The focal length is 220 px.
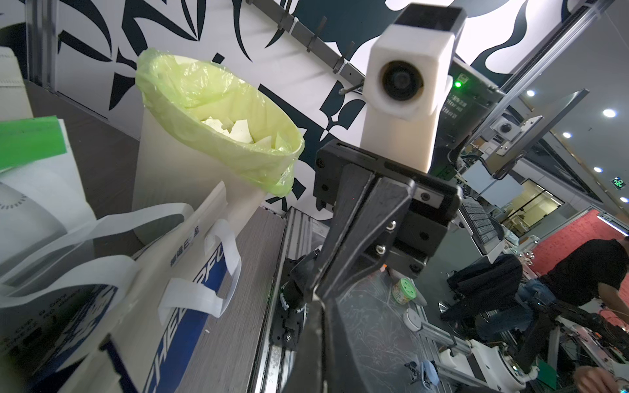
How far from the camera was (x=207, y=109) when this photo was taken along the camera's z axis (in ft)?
1.574

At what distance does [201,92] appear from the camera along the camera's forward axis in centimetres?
44.1

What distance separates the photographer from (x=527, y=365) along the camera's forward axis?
670 mm

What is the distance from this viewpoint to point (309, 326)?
7.7 centimetres

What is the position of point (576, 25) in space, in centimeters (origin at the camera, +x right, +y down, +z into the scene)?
(56.4, -34.0, 48.3)

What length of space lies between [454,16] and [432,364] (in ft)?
2.499

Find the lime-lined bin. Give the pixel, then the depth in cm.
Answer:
[210,99], 46.6 cm

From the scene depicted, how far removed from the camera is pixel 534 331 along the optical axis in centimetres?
70.4

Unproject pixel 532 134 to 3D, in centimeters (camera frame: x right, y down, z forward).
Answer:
(46.9, -11.3, 48.7)

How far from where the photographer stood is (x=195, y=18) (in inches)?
20.46

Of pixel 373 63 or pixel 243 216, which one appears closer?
pixel 373 63

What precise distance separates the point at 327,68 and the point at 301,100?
0.102 m

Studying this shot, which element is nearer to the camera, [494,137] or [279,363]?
[279,363]

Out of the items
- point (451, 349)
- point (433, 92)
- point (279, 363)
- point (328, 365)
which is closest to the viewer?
point (328, 365)

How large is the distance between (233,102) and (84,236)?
36.2 cm

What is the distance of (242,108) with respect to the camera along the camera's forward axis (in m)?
0.521

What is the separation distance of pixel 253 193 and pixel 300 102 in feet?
1.087

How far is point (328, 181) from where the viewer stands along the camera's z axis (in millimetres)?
169
